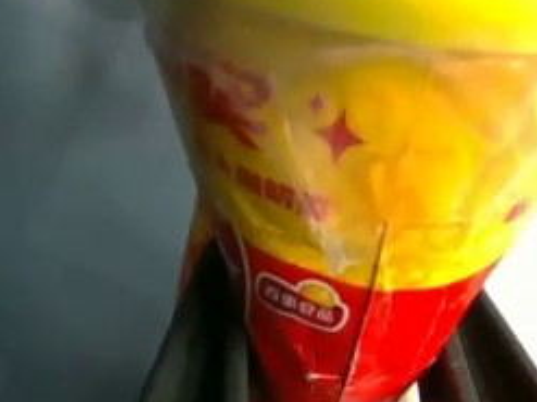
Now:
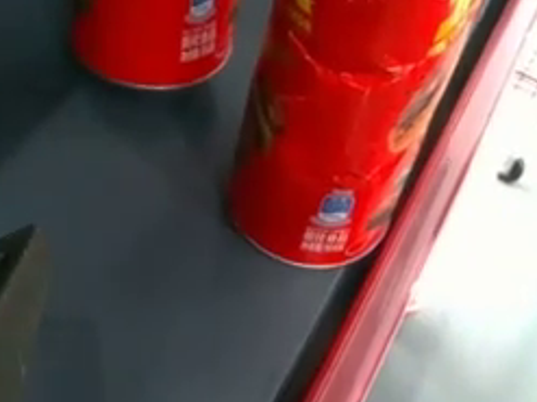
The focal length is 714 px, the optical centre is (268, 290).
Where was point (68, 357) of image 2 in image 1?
out of view
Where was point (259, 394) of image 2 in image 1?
out of view
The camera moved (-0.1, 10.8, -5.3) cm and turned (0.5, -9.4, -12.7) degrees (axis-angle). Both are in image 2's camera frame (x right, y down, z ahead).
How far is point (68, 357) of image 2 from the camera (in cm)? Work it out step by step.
In image 1: out of view, so can't triangulate
Estimated depth ≈ 23.8 cm
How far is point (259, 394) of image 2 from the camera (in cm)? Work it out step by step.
In image 1: out of view, so can't triangulate
Estimated depth ≈ 24.0 cm
